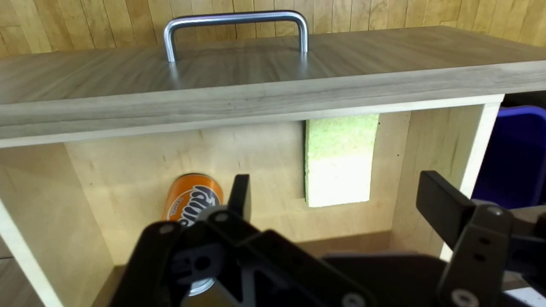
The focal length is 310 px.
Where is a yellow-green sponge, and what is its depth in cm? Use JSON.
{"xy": [341, 162], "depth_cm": 31.5}
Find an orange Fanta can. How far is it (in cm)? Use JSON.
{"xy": [194, 196], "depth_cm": 28.8}
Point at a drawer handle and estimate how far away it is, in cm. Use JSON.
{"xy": [236, 18], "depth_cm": 22.7}
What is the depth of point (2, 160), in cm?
21.8
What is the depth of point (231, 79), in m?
0.189
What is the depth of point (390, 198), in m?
0.372
